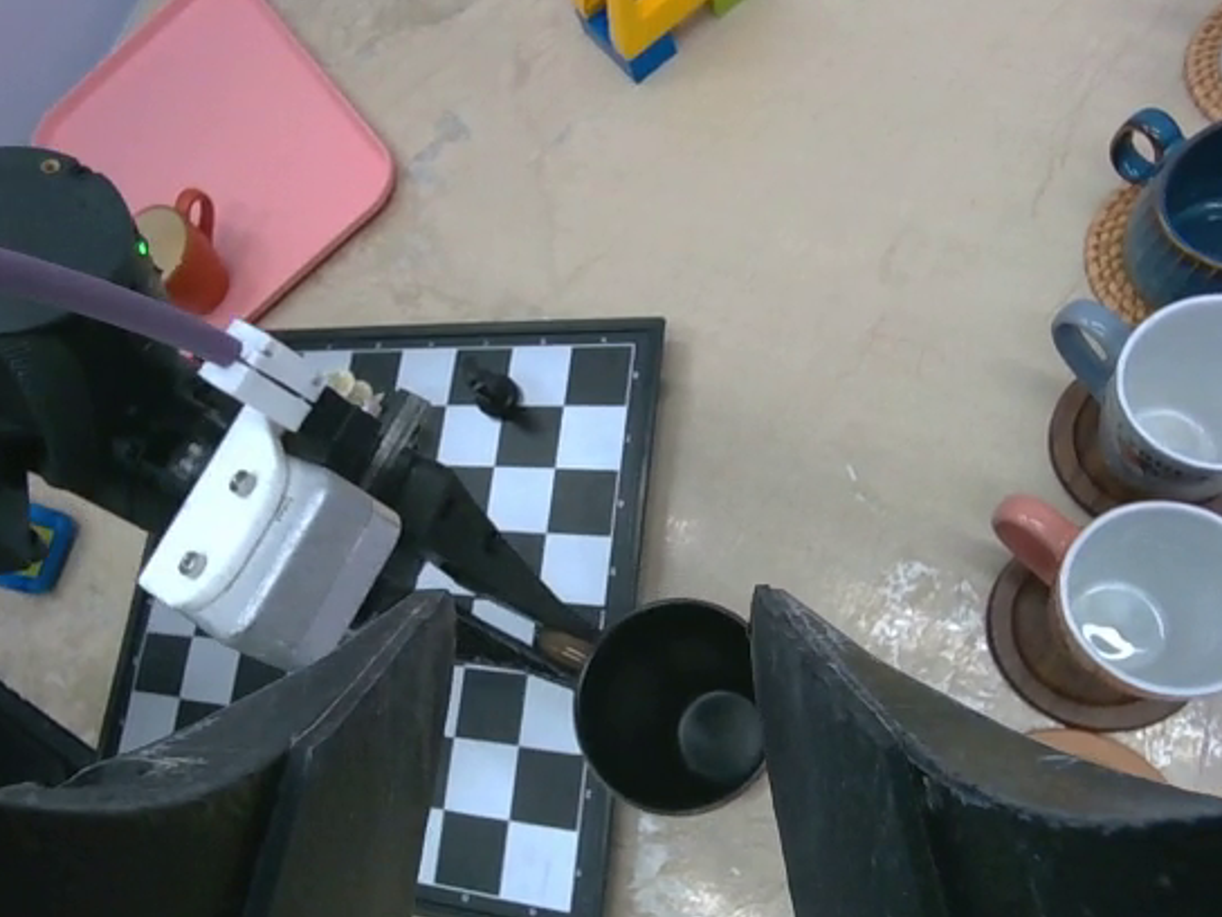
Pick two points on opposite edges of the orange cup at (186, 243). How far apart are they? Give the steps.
Actual size ≈ 6.7 cm
Edges: (170, 206), (215, 306)
Size in the image = √((215 − 170)² + (306 − 206)²) = 110 px
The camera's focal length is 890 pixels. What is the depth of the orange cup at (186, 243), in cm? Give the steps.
Depth = focal length × actual size / size in the image = 890 × 6.7 / 110 = 54.2 cm
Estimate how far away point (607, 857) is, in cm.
41.5
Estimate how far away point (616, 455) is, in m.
0.464
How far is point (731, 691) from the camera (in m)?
0.343
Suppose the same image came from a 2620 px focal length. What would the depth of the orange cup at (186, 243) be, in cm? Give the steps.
Depth = focal length × actual size / size in the image = 2620 × 6.7 / 110 = 159.6 cm
